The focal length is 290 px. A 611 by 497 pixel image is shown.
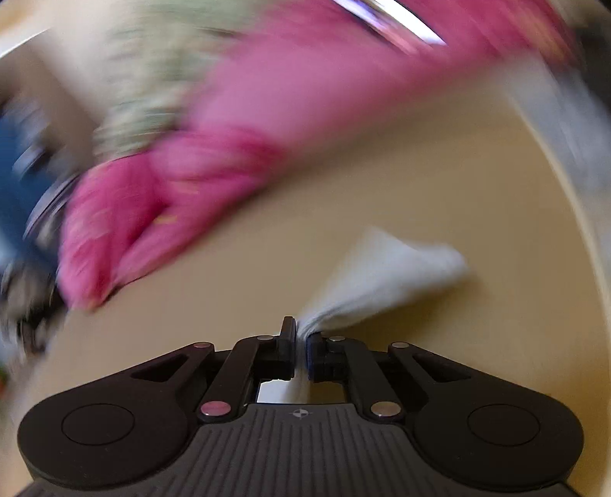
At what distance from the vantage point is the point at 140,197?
2.144 ft

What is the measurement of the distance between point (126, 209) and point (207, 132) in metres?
0.326

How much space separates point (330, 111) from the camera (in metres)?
0.398

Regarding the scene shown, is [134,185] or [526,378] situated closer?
[526,378]

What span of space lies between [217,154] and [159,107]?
29.5 cm

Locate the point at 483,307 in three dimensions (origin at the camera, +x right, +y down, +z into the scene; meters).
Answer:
(0.123, 0.040, 0.171)

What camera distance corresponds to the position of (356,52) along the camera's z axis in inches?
14.21

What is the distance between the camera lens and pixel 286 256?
0.363 m

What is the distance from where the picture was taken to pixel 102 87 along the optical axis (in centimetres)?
137.7

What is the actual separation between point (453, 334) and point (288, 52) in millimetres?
478

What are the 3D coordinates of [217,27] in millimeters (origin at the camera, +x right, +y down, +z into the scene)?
(-196, -498, 487)

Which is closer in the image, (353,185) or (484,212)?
(484,212)

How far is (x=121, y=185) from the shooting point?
2.145 ft

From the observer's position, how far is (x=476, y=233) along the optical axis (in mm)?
216

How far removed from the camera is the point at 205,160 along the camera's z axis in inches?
19.42

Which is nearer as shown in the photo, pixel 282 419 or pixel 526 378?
pixel 282 419

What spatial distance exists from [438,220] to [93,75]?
7.211ft
